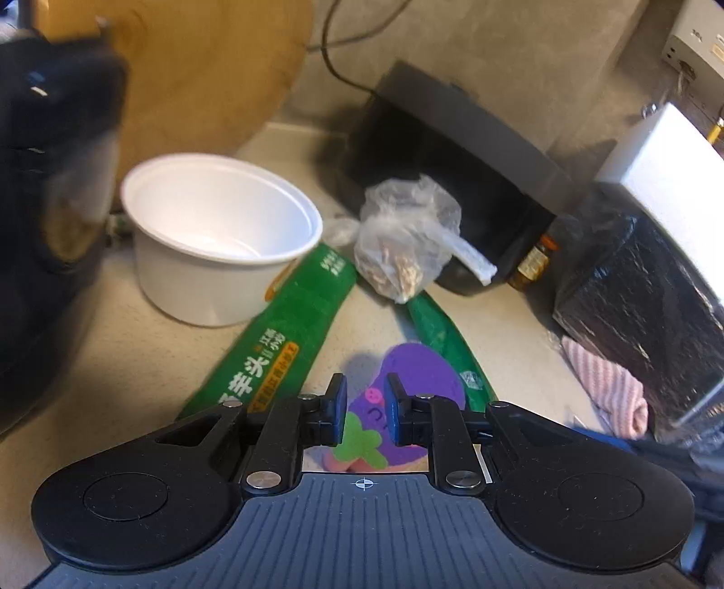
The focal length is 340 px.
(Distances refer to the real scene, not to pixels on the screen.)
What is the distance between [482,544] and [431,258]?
32.4 centimetres

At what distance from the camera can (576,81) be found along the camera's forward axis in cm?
45.0

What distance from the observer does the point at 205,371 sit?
20.0 centimetres

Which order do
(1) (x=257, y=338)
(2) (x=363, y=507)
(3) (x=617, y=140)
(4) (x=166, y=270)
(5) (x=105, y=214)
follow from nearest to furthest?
1. (2) (x=363, y=507)
2. (5) (x=105, y=214)
3. (4) (x=166, y=270)
4. (1) (x=257, y=338)
5. (3) (x=617, y=140)

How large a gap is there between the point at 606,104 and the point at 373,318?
30.63 inches

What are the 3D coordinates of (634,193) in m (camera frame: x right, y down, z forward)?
(0.389, -0.157, 0.351)

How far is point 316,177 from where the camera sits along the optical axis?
20.07 inches

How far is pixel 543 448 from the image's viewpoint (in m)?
0.067

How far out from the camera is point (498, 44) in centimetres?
50.2

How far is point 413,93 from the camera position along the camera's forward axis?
355 millimetres

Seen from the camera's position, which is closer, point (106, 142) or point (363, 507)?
point (363, 507)

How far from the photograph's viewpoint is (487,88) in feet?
1.815

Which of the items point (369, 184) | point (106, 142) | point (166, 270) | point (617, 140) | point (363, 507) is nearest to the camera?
point (363, 507)

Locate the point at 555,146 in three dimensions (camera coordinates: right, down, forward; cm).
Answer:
(38.8, -31.6, 55.2)

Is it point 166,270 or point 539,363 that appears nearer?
point 166,270

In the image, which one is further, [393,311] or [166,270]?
[393,311]

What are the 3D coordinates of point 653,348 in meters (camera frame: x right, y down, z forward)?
(0.479, 0.075, 0.403)

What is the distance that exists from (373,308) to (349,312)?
33 millimetres

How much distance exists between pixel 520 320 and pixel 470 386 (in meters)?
0.305

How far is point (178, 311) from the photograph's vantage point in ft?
0.651

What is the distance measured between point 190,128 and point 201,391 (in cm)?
20.9

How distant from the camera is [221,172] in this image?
24.3 centimetres

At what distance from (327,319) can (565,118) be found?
23.63 inches
